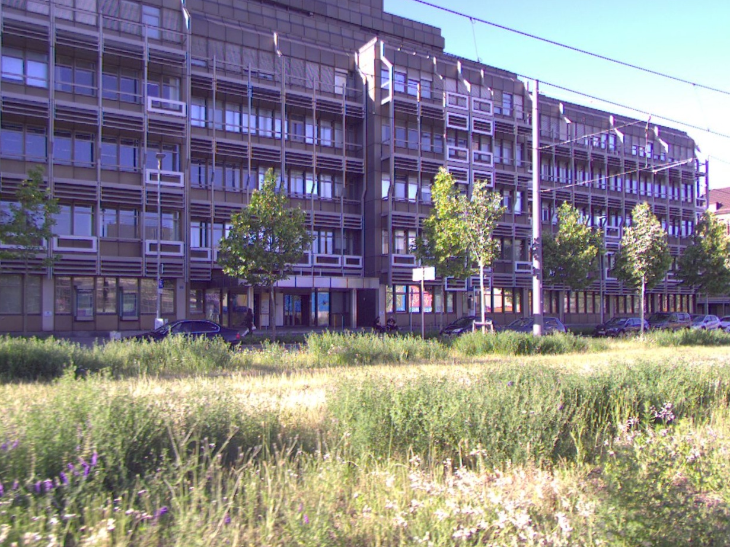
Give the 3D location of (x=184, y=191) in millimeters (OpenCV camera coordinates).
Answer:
(-10806, -4733, 34273)

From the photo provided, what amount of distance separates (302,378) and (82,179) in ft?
88.8

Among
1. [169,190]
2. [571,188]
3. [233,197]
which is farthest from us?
[571,188]

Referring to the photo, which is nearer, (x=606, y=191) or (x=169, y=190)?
(x=169, y=190)

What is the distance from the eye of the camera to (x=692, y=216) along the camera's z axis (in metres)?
68.8

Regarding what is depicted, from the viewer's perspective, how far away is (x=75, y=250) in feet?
101

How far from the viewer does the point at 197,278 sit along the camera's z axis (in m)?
38.2

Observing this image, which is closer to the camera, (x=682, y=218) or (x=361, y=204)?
(x=361, y=204)

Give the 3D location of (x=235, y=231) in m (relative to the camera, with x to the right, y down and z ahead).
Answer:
(-6.52, -2.03, 28.83)

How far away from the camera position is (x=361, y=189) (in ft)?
146

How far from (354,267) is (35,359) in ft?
112

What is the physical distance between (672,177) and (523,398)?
72.4 meters

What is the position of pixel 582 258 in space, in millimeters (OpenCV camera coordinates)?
(15854, -1021, 44703)

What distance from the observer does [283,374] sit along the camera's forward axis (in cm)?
979

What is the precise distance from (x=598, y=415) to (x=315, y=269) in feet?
121

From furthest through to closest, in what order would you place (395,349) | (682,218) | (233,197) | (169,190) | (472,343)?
(682,218)
(233,197)
(169,190)
(472,343)
(395,349)

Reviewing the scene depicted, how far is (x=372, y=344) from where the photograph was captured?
50.3 ft

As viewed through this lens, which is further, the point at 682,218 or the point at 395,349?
the point at 682,218

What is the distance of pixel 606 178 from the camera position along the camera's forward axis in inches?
2502

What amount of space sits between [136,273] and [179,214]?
14.6ft

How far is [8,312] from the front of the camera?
29674 mm

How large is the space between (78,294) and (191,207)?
9669 millimetres

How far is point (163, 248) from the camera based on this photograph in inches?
1322
